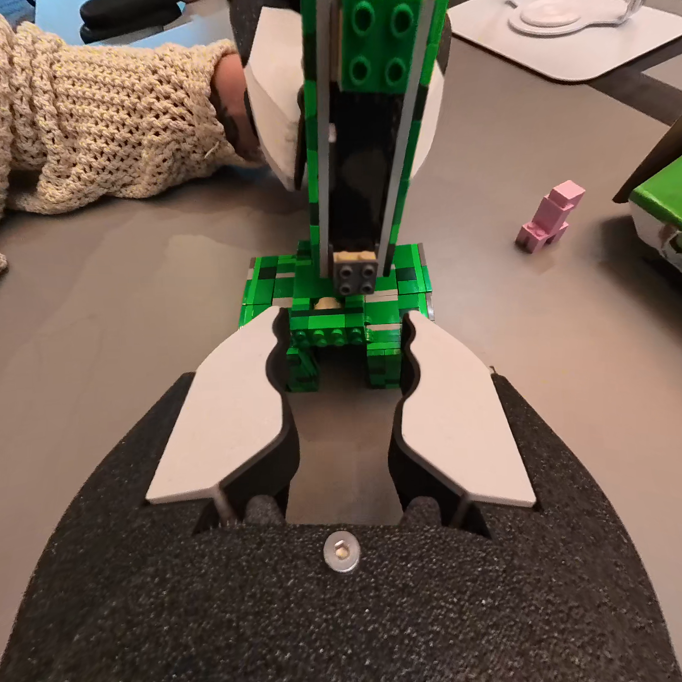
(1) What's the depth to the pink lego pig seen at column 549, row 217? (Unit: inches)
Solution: 7.7 inches
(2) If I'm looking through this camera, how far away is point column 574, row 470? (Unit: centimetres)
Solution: 6.6 centimetres
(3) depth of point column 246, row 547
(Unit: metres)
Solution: 0.050 metres
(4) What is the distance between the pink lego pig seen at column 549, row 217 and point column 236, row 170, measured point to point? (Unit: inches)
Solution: 10.7 inches
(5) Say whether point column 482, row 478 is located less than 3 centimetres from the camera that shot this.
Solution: Nope
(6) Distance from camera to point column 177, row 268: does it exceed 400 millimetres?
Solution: Nope
